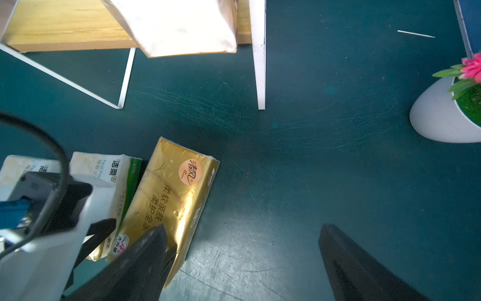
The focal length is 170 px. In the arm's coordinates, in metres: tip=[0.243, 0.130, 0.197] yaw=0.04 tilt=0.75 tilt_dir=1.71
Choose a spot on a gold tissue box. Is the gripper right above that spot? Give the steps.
Gold tissue box: at (177, 178)
Going straight down, the gripper lands at: (251, 212)
Gap right in the image ≈ -0.096 m
Gap up in the image ≈ 0.044 m
Image right, in the arm's axes = (cos(yaw), sin(yaw)) = (cos(0.04), sin(0.04)) = (0.999, 0.040)
Image up, in the arm's axes = (-sin(yaw), cos(yaw)) = (-0.040, 0.999)
Move = gap right * image right + gap up * image up = -0.096 * (0.999, 0.040) + 0.044 * (-0.040, 0.999) = (-0.098, 0.040) m
Goal = tip + move = (0.243, 0.130) + (-0.098, 0.040) = (0.145, 0.170) m
Length of the move = sqrt((-0.098)^2 + 0.040^2) = 0.106 m
Lined up (within 0.02 m)? 0.106 >= 0.02, so no
